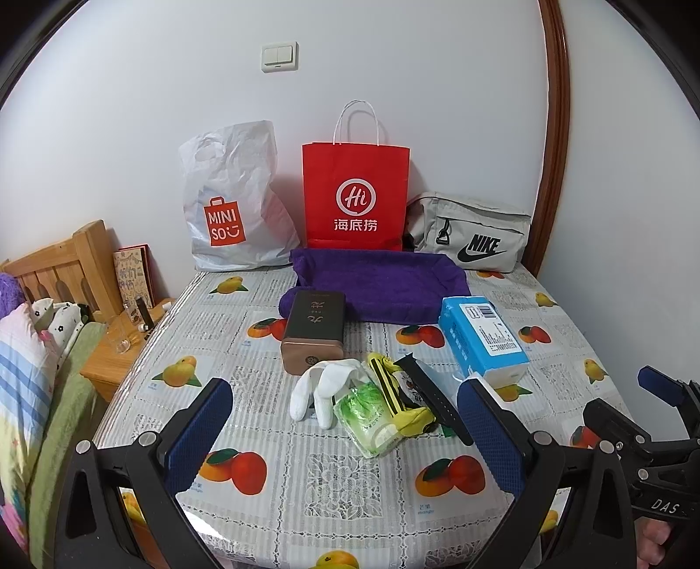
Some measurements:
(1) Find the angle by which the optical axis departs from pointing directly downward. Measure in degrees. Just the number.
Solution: 58
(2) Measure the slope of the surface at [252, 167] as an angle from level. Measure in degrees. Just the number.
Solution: 83
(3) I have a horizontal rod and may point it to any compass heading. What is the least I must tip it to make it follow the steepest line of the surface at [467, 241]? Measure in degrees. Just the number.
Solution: 75
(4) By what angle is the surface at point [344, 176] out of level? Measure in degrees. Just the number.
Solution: 89
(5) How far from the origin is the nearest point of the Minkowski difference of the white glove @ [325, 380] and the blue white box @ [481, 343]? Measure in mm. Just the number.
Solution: 147
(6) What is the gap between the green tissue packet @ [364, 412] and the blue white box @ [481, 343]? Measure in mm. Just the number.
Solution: 133
